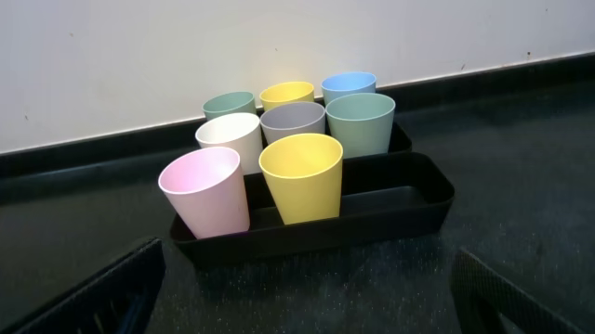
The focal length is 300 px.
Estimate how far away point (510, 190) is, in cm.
32.1
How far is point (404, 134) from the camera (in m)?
0.36
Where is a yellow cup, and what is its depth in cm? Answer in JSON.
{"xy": [300, 161], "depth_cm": 31.8}
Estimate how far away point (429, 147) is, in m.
0.42
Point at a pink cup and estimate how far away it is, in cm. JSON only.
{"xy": [201, 179], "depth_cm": 31.8}
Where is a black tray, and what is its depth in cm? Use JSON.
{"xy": [397, 190], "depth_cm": 34.6}
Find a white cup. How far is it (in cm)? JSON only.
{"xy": [236, 126], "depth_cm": 37.9}
